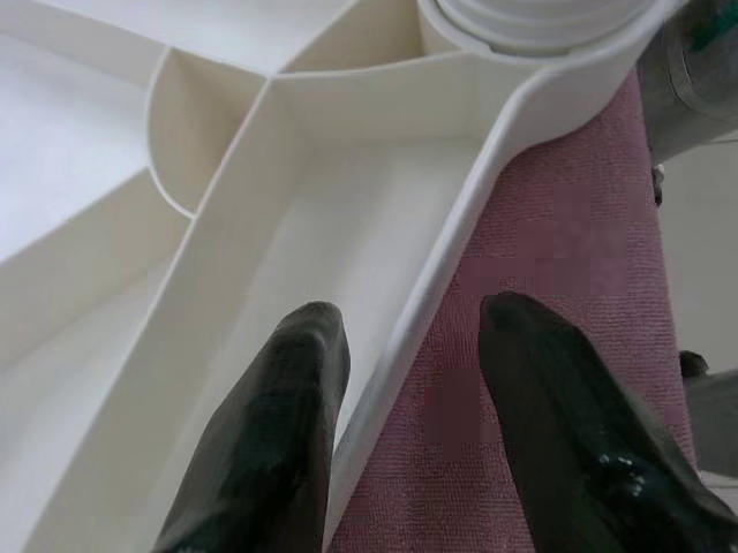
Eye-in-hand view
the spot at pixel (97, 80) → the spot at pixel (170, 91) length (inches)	3.8
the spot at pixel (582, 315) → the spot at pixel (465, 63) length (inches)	2.8
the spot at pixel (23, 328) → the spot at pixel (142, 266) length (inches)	1.9
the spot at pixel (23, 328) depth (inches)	6.5
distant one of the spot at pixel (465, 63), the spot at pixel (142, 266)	spot at pixel (142, 266)
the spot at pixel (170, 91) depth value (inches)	5.5
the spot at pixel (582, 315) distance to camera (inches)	4.7
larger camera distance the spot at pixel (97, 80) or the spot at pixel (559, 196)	spot at pixel (97, 80)
